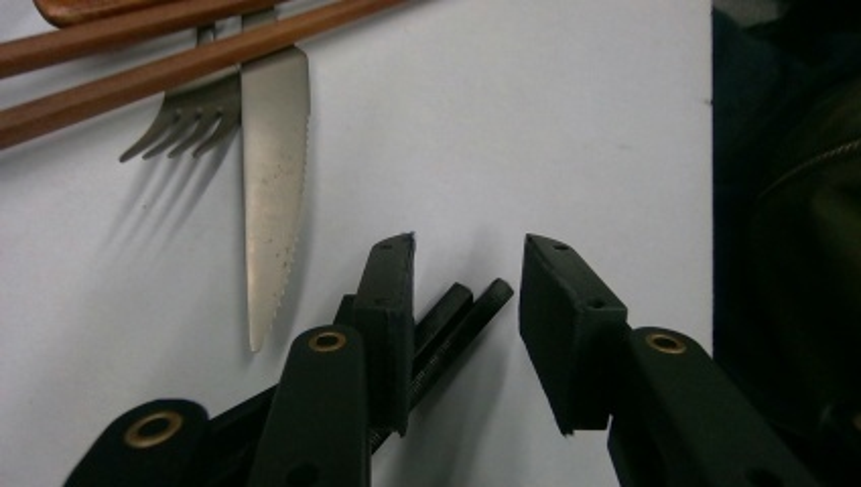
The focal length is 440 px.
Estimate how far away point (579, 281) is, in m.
0.079
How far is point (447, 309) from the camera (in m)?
0.118
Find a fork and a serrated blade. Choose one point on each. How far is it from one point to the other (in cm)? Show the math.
Fork: pixel (202, 106), depth ≈ 13.4 cm
Serrated blade: pixel (277, 86), depth ≈ 13.8 cm
Gap in the image plane ≈ 2.3 cm
Depth gap = 13.8 − 13.4 = 0.4 cm
Distance = √(gap in the image plane² + depth gap²) = √(2.3² + 0.4²) = 2.3 cm
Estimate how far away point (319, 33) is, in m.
0.147
